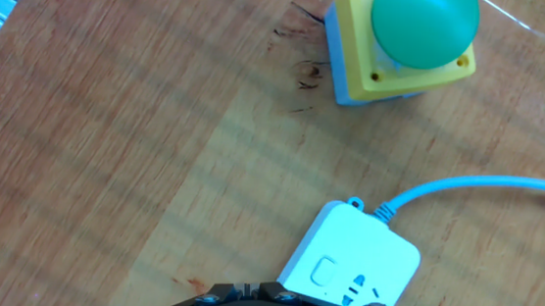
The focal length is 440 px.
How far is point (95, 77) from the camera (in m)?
0.32
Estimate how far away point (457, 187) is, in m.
0.34
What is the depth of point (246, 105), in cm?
32.5
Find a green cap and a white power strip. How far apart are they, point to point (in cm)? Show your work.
Green cap: pixel (426, 24), depth: about 24.5 cm
White power strip: pixel (352, 265), depth: about 30.2 cm
Gap across the image: about 14.7 cm
Depth gap = 30.2 - 24.5 = 5.7 cm
Straight-line distance = sqrt(gap across the image^2 + depth gap^2) = sqrt(14.7^2 + 5.7^2) = 15.8 cm
